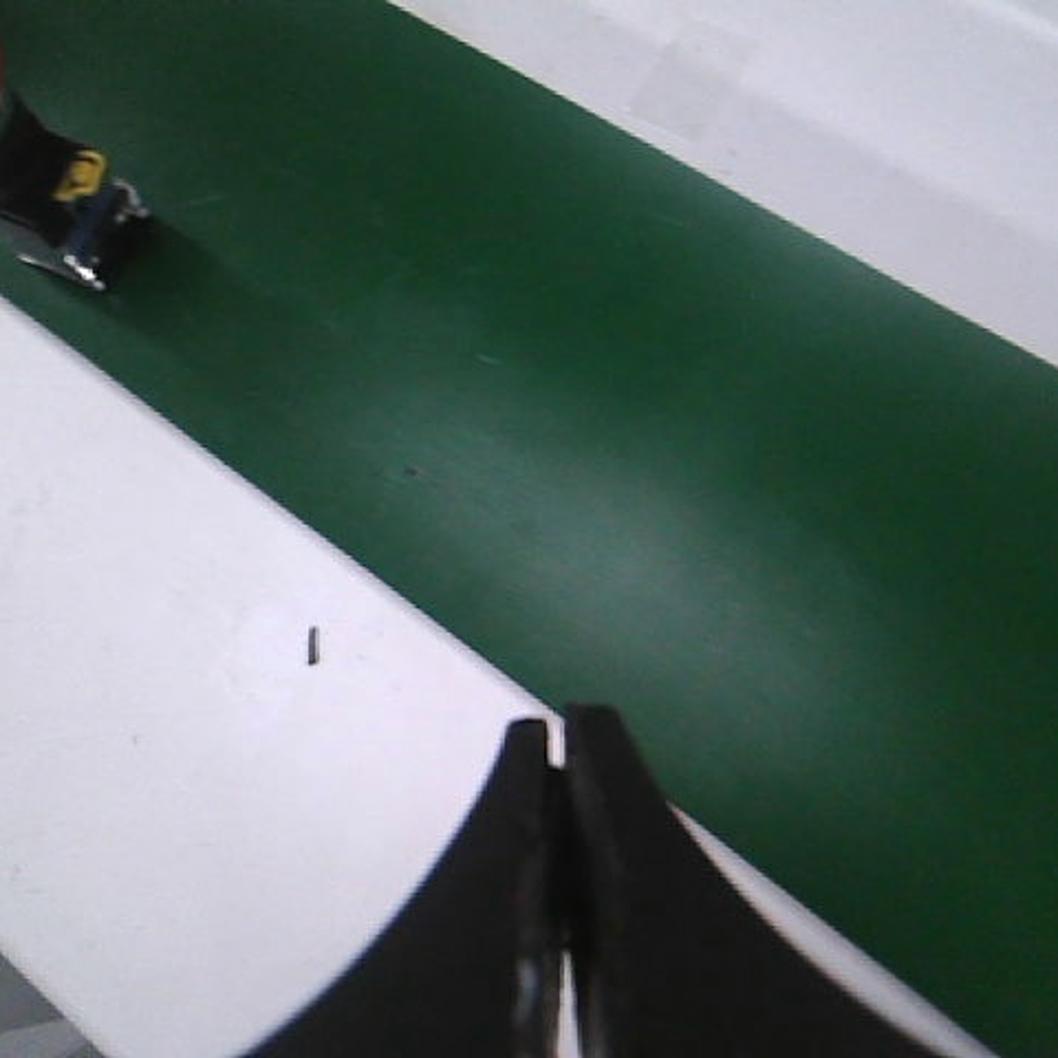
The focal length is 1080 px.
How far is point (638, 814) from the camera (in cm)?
9.0
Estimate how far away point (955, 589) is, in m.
0.268
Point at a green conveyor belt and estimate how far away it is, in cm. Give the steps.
Position in the image: (915, 607)
Edge pixels: (502, 667), (822, 246)
Apparent size = sqrt((822 - 502)**2 + (667 - 246)**2) = 529 px
Real size ~ 14.4 cm
Depth = focal length * real size / apparent size = 1080 * 14.4 / 529 = 29.4 cm
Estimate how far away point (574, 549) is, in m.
0.285
